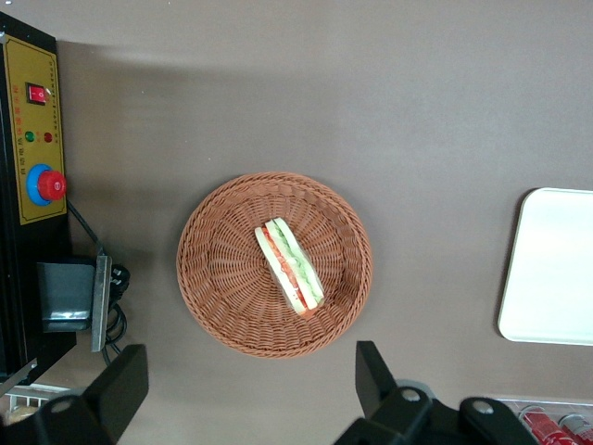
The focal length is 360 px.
Operator: What's the z-distance of the sandwich at (289, 267) from the camera? Tell me briefly.
Robot: Around 49.7 centimeters.
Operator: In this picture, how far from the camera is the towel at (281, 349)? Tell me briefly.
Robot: This photo doesn't show any towel.
